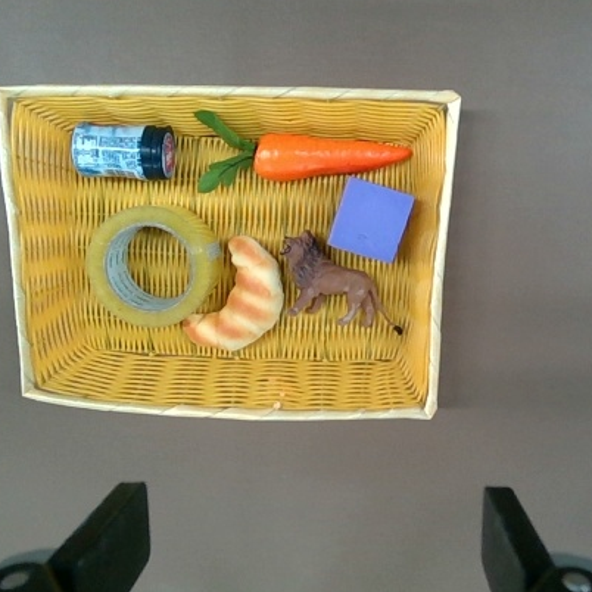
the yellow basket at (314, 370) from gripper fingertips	41.0 centimeters
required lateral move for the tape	left
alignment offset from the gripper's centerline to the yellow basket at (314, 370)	left 3.0 centimeters / down 6.5 centimeters
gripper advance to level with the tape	36.6 centimeters
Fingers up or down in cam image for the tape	up
